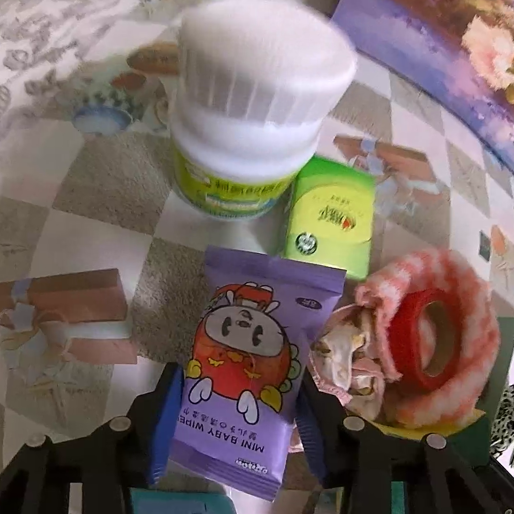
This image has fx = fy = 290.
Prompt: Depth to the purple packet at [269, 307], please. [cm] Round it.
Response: Depth: 11 cm.

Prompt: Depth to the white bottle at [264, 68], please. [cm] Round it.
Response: Depth: 5 cm.

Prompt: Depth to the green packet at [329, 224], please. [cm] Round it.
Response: Depth: 14 cm.

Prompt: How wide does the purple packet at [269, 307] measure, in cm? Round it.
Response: Just about 4 cm.

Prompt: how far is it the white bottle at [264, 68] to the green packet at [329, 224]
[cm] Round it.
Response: Around 10 cm, point to point.

